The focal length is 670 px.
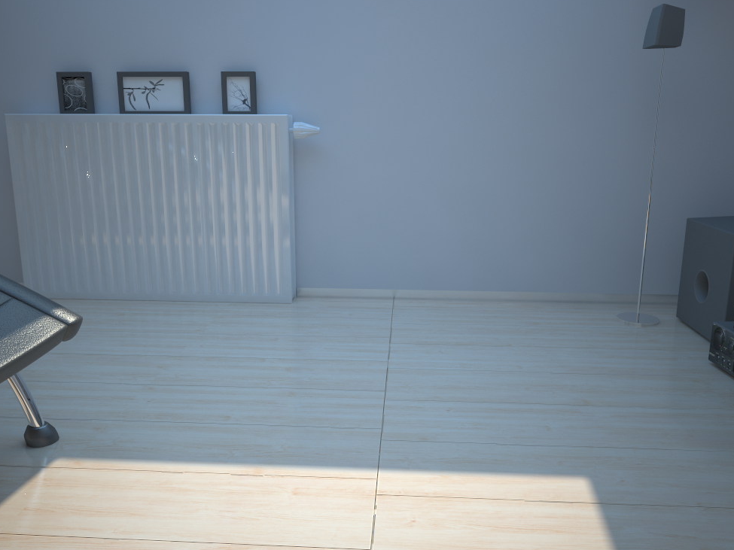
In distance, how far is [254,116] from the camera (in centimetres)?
273

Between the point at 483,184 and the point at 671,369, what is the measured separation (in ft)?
3.62

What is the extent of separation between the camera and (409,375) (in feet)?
6.81

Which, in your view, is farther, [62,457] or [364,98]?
[364,98]

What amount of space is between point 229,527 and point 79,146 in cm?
207

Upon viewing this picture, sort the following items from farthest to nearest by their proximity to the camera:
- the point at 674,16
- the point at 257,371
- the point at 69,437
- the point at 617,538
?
the point at 674,16 > the point at 257,371 > the point at 69,437 > the point at 617,538

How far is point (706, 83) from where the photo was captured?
2714mm

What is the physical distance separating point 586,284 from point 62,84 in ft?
7.89

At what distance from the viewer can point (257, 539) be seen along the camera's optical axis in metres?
1.25

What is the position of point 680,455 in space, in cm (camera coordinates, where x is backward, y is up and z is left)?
(-157, -43, -74)

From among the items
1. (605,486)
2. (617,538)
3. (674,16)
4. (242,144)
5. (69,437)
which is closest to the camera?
(617,538)

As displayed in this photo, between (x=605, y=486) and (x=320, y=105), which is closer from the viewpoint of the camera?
(x=605, y=486)

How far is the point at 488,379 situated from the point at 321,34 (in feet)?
5.25

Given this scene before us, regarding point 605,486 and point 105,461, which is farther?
point 105,461

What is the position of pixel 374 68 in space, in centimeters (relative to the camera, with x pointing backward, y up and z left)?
(-278, 86, -3)

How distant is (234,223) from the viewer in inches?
112

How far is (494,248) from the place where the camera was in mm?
2916

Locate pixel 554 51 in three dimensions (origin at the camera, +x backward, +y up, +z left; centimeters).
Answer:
(-272, 91, -76)

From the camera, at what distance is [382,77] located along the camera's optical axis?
110 inches

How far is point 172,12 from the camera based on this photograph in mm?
2781

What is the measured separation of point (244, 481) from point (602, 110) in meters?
2.13

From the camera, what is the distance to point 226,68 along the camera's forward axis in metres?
2.82

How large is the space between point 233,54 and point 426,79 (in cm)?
81
